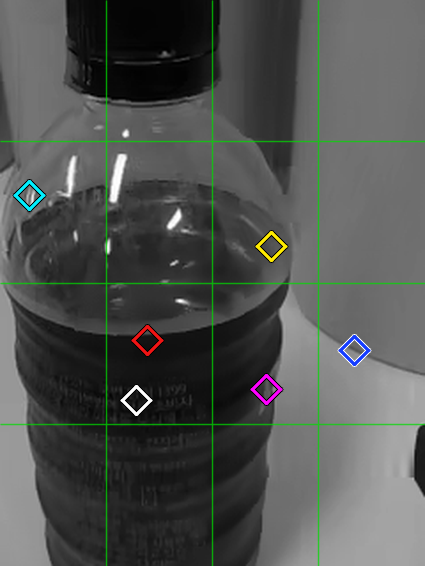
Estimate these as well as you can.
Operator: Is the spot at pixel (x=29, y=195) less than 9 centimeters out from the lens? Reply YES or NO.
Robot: NO
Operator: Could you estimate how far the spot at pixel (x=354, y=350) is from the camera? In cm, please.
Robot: roughly 32.0 centimeters
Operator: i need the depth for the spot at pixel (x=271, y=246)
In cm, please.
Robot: roughly 15.5 centimeters
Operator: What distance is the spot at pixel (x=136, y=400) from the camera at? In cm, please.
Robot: roughly 14.8 centimeters
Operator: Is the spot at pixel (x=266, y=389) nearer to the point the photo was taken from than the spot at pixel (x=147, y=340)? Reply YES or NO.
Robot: NO
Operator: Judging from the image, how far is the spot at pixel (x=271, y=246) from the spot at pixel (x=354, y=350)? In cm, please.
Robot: roughly 17.6 centimeters
